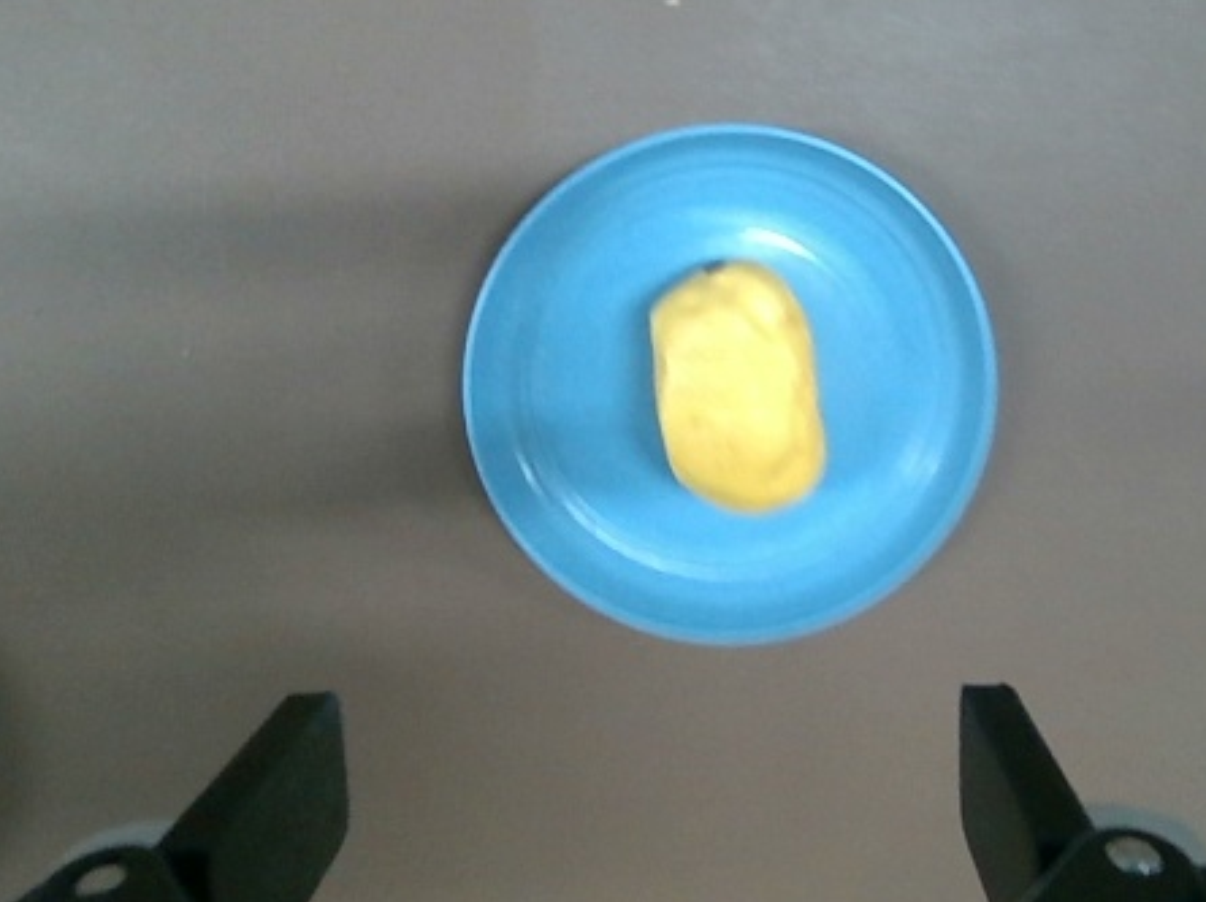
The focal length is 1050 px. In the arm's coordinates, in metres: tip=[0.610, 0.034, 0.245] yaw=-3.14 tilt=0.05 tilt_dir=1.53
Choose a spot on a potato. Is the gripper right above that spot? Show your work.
Potato: at (741, 388)
Spot straight below the gripper: (686, 399)
Error right in the picture: about 0.019 m
Error up in the picture: about 0.004 m
Picture right, in the arm's axes = (cos(yaw), sin(yaw)) = (cos(-3.14), sin(-3.14)) = (-1.000, -0.002)
Picture up, in the arm's axes = (-sin(yaw), cos(yaw)) = (0.002, -1.000)
Move = error right * picture right + error up * picture up = 0.019 * (-1.000, -0.002) + 0.004 * (0.002, -1.000) = (-0.019, -0.004) m
Target = tip + move = (0.610, 0.034) + (-0.019, -0.004) = (0.591, 0.030) m
Distance to move = sqrt((-0.019)^2 + (-0.004)^2) = 0.019 m
Lined up (within 0.02 m)? 0.019 < 0.02, so yes
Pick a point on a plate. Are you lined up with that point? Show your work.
Plate: at (559, 350)
Spot straight below the gripper: (686, 399)
Error right in the picture: about -0.049 m
Error up in the picture: about 0.010 m
Picture right, in the arm's axes = (cos(yaw), sin(yaw)) = (cos(-3.14), sin(-3.14)) = (-1.000, -0.002)
Picture up, in the arm's axes = (-sin(yaw), cos(yaw)) = (0.002, -1.000)
Move = error right * picture right + error up * picture up = -0.049 * (-1.000, -0.002) + 0.010 * (0.002, -1.000) = (0.049, -0.010) m
Target = tip + move = (0.610, 0.034) + (0.049, -0.010) = (0.659, 0.024) m
Distance to move = sqrt(0.049^2 + (-0.010)^2) = 0.050 m
Lined up (within 0.02 m)? 0.050 >= 0.02, so no
